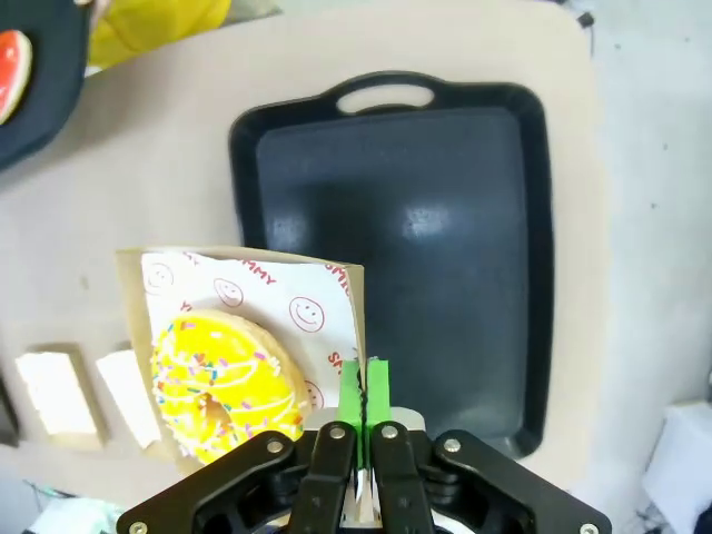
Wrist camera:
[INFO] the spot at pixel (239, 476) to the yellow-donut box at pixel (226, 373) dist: 72 mm
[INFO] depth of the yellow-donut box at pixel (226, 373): 153 mm
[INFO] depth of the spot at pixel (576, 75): 332 mm
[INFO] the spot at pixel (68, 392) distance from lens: 425 mm
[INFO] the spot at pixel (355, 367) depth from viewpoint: 138 mm
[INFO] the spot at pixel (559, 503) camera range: 69 mm
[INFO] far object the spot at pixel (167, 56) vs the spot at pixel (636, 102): the spot at pixel (636, 102)
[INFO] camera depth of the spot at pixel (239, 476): 85 mm
